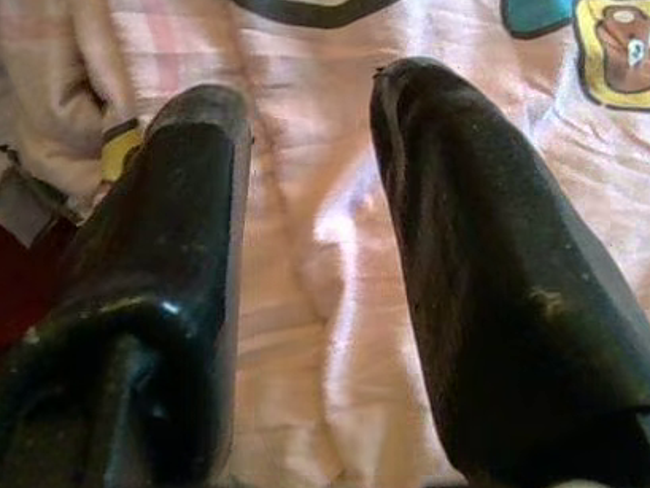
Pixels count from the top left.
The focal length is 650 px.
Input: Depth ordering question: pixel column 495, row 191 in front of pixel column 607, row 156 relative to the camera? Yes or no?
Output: yes
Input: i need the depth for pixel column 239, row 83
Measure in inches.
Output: approx. 10.3 in
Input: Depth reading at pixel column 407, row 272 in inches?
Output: approx. 3.8 in
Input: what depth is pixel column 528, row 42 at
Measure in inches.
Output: approx. 11.5 in
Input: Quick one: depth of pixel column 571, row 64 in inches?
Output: approx. 11.5 in
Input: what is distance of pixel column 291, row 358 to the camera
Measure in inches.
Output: approx. 10.0 in
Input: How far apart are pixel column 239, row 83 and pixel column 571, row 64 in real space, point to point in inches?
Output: approx. 6.1 in
